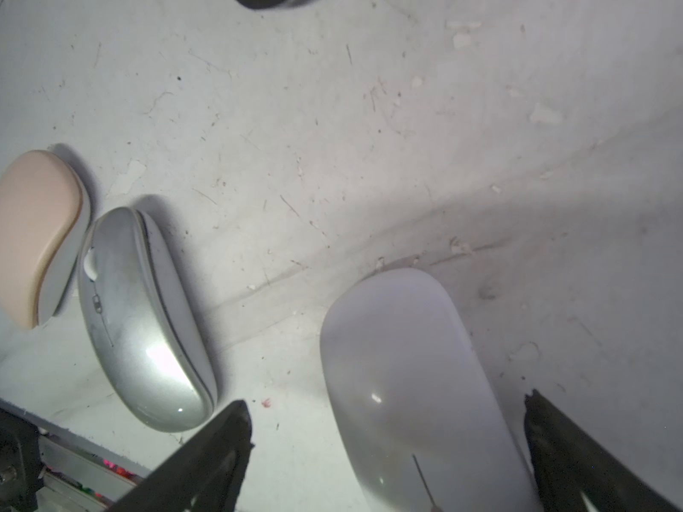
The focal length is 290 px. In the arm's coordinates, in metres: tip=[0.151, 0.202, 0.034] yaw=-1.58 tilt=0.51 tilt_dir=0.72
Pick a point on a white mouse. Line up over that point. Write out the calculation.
White mouse: at (405, 363)
Spot straight below the gripper: (386, 416)
Error right in the image ≈ 0.007 m
Error up in the image ≈ 0.018 m
Image right, in the arm's axes = (cos(yaw), sin(yaw)) = (cos(-1.58), sin(-1.58)) = (-0.009, -1.000)
Image up, in the arm's axes = (-sin(yaw), cos(yaw)) = (1.000, -0.009)
Move = error right × image right + error up × image up = 0.007 × (-0.009, -1.000) + 0.018 × (1.000, -0.009) = (0.018, -0.007) m
Target = tip + move = (0.151, 0.202) + (0.018, -0.007) = (0.169, 0.195) m
Length of the move = √(0.018² + (-0.007)²) = 0.019 m
Already lined up (within 0.02 m)? 0.019 < 0.02, so yes
